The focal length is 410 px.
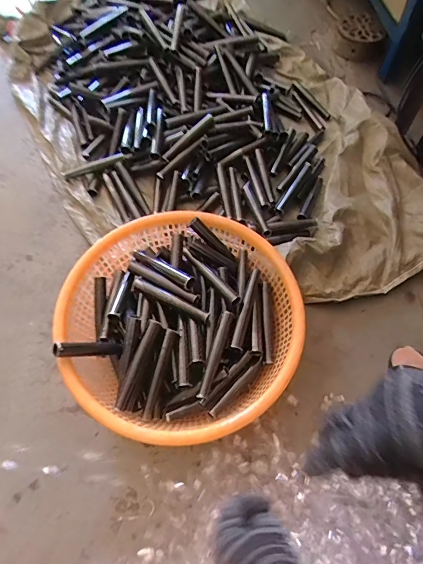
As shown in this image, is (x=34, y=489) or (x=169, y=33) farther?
(x=169, y=33)

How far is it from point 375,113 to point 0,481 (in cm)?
109.3

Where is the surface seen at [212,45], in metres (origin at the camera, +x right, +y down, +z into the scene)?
(0.002, -0.595, 1.037)

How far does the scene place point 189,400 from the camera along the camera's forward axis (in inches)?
26.56

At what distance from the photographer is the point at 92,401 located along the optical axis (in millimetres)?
623

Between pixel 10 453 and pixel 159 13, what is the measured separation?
3.657 feet

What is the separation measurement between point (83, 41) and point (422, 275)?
38.56 inches

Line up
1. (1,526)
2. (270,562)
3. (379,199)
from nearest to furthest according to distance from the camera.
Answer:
(270,562)
(1,526)
(379,199)

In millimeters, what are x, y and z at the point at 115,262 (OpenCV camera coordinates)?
(-184, -38, 794)

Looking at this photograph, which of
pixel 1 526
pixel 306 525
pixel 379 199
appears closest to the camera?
pixel 306 525

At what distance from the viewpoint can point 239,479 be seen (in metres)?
0.67

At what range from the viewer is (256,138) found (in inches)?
37.42

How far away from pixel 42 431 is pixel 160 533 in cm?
26.4

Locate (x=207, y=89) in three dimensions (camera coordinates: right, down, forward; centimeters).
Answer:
(-1.0, -48.4, 103.4)

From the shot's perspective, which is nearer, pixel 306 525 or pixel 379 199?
pixel 306 525

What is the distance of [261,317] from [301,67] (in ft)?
2.51

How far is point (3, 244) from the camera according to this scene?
89.2 cm

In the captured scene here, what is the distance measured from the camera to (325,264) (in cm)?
83.3

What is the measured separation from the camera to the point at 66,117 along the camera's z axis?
104.9 centimetres

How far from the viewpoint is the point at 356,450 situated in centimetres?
28.2

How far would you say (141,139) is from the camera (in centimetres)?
91.7

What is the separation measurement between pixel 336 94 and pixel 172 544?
105.1 cm

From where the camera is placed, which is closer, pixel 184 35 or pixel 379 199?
pixel 379 199
